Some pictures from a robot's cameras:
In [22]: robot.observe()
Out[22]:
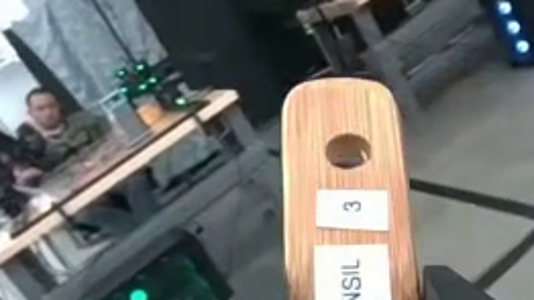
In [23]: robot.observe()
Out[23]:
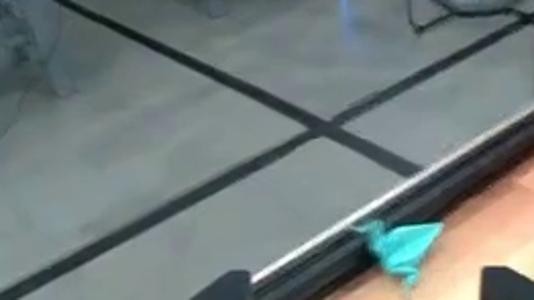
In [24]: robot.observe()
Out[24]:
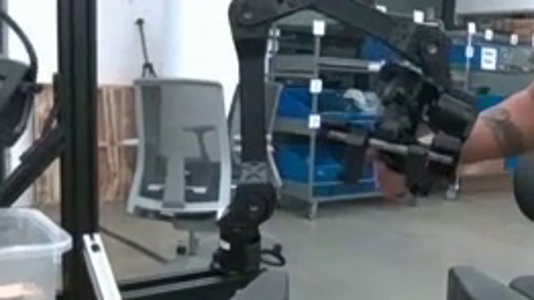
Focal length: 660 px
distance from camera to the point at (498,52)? 5.72 metres
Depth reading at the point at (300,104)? 5.34 metres
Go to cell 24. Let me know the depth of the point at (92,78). 0.80 metres
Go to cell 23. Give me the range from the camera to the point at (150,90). 2.76 metres
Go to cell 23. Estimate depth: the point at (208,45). 3.07 metres
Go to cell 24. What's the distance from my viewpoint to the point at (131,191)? 3.48 metres
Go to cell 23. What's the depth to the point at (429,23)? 2.84 metres
